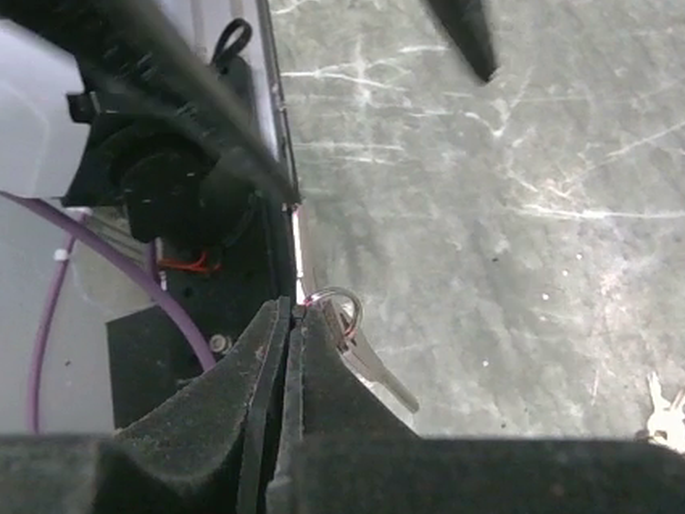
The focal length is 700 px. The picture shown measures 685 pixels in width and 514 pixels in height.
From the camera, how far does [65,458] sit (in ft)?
0.108

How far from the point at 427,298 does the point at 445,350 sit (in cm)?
2.9

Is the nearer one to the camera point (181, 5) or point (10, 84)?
point (10, 84)

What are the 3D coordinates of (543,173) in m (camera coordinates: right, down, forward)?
(0.105, -0.044, 0.369)

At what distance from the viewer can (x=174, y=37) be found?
5.35 inches

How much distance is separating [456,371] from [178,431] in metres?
0.288

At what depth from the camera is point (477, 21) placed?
15.3 centimetres

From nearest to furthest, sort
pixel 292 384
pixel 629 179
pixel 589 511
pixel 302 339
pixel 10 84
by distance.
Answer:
pixel 589 511 → pixel 292 384 → pixel 302 339 → pixel 10 84 → pixel 629 179

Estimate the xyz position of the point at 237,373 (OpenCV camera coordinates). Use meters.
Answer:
(-0.015, 0.017, 0.101)

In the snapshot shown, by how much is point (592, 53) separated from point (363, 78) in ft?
0.427

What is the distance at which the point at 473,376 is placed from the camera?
0.353 metres

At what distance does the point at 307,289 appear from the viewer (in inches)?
15.18

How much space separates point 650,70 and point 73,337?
36.7cm

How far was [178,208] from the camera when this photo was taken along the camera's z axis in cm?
33.8

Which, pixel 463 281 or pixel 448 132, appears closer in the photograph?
pixel 463 281

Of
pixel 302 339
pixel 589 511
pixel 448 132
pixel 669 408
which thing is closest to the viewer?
pixel 589 511

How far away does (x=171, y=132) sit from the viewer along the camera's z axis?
0.993 feet

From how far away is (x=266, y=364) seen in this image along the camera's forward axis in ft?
0.348

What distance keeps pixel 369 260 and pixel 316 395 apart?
0.971 ft

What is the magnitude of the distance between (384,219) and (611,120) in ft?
0.425

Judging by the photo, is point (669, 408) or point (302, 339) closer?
point (302, 339)

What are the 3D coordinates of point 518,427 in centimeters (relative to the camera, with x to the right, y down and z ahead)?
(8.3, 8.1, 33.9)

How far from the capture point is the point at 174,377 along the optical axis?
1.312 ft
